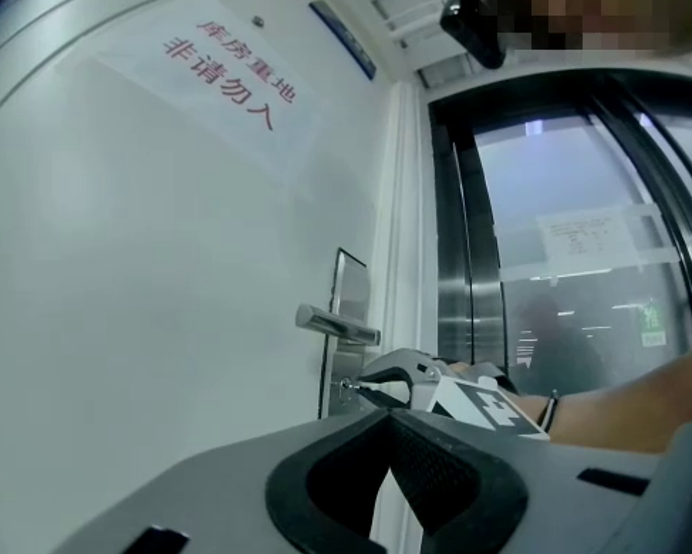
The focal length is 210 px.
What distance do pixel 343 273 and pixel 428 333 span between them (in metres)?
0.270

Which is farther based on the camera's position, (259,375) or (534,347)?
(534,347)

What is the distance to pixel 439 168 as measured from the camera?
810 millimetres

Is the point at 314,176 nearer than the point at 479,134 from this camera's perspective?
Yes

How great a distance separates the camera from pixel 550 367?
0.380m

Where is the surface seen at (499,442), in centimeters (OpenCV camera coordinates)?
(5.3, 5.8, 5.0)

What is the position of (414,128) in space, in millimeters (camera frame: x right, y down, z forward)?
(178, -430, 540)

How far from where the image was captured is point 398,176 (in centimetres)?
43.7

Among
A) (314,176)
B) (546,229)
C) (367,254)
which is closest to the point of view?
(314,176)

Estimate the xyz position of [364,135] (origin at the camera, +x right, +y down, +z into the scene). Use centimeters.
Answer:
(3.0, -29.1, 40.8)

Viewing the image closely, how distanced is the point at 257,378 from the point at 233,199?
0.175 meters

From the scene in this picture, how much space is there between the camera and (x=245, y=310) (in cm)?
19.7

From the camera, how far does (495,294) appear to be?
1.789 ft

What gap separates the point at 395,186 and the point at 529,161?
67.9 centimetres

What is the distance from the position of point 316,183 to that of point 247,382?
255 millimetres

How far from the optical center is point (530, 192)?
0.576m

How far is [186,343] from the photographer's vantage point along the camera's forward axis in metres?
0.153

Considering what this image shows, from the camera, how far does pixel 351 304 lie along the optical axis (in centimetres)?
30.7

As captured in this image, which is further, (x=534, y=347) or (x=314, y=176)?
(x=534, y=347)

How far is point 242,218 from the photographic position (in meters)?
0.207

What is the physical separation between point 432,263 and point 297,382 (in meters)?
0.451

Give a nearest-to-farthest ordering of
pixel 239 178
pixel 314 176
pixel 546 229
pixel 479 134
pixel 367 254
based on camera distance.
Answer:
pixel 239 178, pixel 314 176, pixel 367 254, pixel 546 229, pixel 479 134

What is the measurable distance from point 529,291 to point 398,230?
45.4cm
